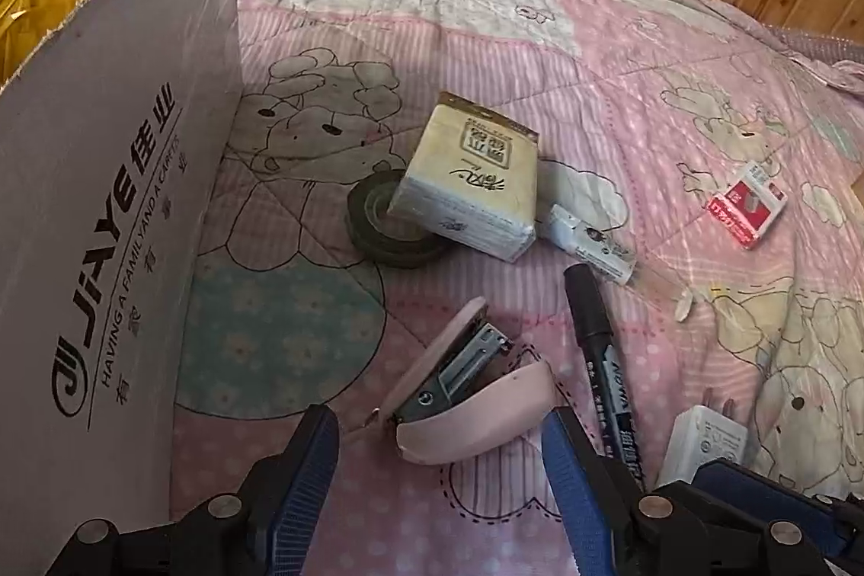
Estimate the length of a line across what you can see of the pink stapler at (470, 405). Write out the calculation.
Physical span ≈ 4.1 cm
Edges: (422, 355), (505, 442)
Apparent span = √((505 − 422)² + (442 − 355)²) = 120 px
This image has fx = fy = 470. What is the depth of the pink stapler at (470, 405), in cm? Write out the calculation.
Depth = focal length × physical span ÷ apparent span = 470 × 4.1 ÷ 120 = 16.1 cm
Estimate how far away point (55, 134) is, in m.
0.068
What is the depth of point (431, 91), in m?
0.255
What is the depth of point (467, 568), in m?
0.139
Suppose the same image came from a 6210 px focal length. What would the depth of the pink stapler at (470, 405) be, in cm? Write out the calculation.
Depth = focal length × physical span ÷ apparent span = 6210 × 4.1 ÷ 120 = 212.2 cm
